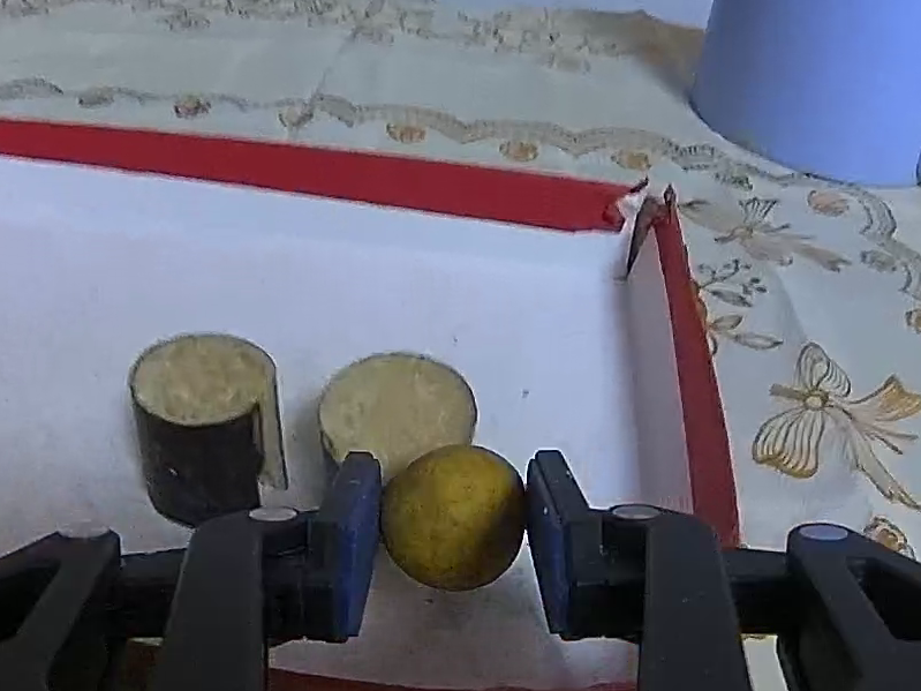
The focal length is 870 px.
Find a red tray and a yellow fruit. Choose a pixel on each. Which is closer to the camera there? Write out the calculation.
Red tray: pixel (231, 158), depth ≈ 29.4 cm
Yellow fruit: pixel (455, 516), depth ≈ 13.4 cm
Depths: 13.4 < 29.4
Closer: yellow fruit
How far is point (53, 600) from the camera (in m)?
0.072
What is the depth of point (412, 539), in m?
0.136
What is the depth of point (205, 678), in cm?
6.3
